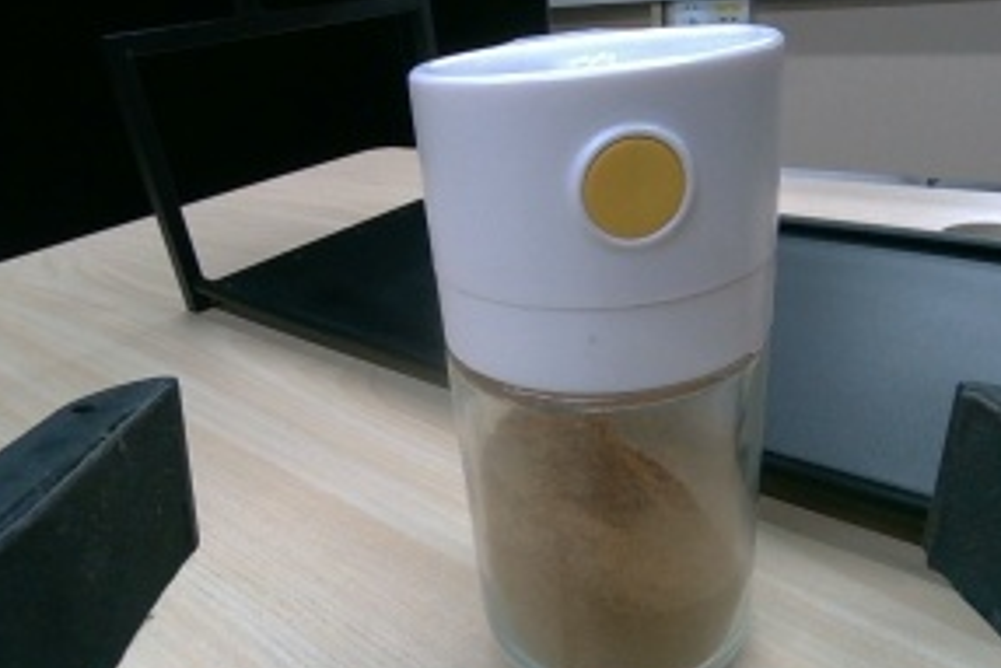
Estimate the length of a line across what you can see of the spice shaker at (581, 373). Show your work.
Physical span ≈ 5.8 cm
Edges: (453, 380), (764, 364)
Span in pixels = √((764 - 453)² + (380 - 364)²) = 311 px
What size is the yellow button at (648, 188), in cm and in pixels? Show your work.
Physical span ≈ 1.5 cm
Edges: (582, 188), (684, 188)
Span in pixels = 684 - 582 = 102 px
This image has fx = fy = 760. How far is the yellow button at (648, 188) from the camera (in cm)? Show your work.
Distance from the camera = focal length · physical span / span in pixels = 760 · 1.5 / 102 = 11.2 cm
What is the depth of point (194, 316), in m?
0.426
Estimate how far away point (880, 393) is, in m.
0.266
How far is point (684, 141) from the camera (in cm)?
11.2
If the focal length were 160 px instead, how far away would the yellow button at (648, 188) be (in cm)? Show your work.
Distance from the camera = focal length · physical span / span in pixels = 160 · 1.5 / 102 = 2.4 cm
